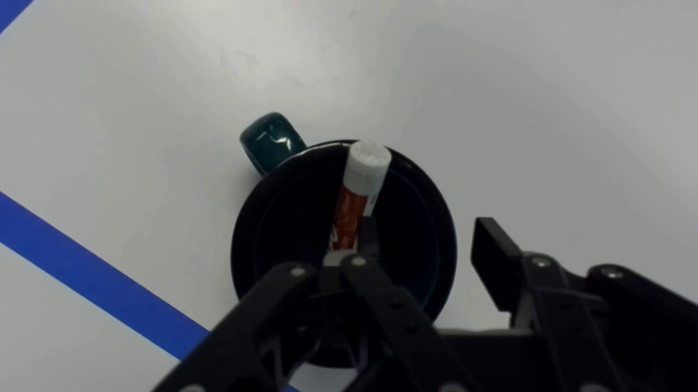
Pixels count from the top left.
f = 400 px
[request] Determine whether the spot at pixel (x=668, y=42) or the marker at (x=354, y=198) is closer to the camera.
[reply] marker at (x=354, y=198)
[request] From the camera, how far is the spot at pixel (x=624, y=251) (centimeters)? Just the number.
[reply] 30.7
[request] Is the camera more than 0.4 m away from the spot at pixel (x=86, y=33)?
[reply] nope
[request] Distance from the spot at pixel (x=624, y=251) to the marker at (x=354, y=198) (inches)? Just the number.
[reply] 9.8
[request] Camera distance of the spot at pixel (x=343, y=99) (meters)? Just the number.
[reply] 0.282
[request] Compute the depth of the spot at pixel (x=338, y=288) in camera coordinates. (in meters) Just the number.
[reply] 0.120
